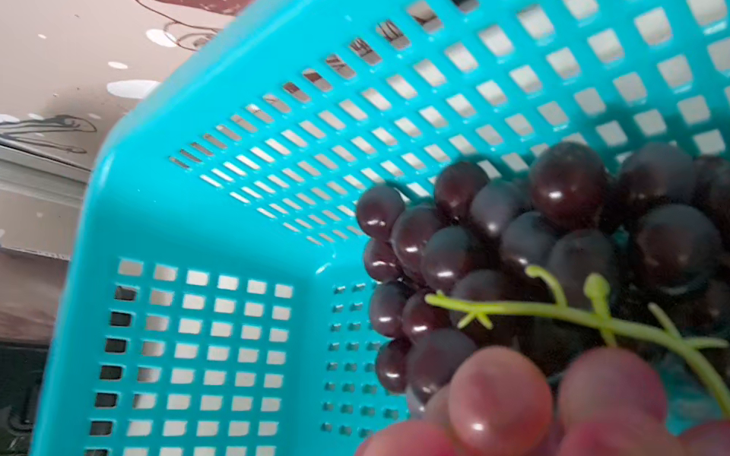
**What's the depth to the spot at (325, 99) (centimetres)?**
About 16.0 centimetres.

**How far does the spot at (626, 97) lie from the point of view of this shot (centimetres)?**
About 12.3 centimetres.

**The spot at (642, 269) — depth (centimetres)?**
About 10.4 centimetres.

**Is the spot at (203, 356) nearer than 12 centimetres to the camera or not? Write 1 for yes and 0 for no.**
0

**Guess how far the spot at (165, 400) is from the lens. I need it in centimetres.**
About 24.0 centimetres.

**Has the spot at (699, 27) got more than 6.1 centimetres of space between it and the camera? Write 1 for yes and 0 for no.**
1

